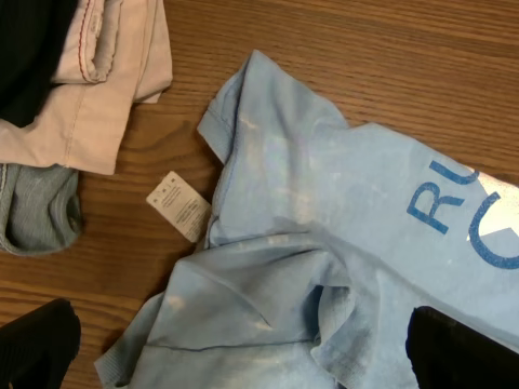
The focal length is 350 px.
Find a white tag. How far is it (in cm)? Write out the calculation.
Position in the image: (175, 200)
Endpoints: (170, 221), (196, 193)
Size in pixels = √((196 - 170)² + (221 - 193)²) = 38 px
True size ≈ 2.6 cm
Depth = focal length × true size / size in pixels = 350 × 2.6 / 38 = 23.9 cm
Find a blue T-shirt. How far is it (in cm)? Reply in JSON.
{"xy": [363, 230], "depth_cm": 23.9}
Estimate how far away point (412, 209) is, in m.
0.24
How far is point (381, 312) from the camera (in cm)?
22.4
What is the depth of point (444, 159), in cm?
23.8
